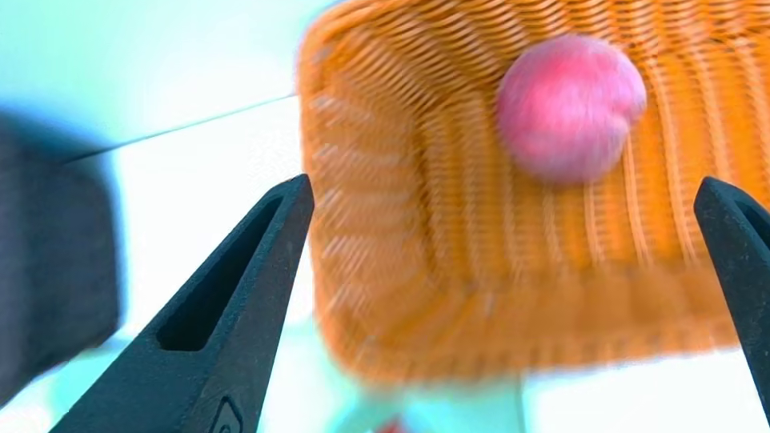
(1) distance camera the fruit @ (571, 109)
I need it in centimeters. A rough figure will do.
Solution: 24 cm.
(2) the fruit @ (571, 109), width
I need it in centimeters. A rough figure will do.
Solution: 7 cm.
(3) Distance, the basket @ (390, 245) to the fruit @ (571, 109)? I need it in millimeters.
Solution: 128 mm.
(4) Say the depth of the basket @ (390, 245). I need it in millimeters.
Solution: 302 mm.
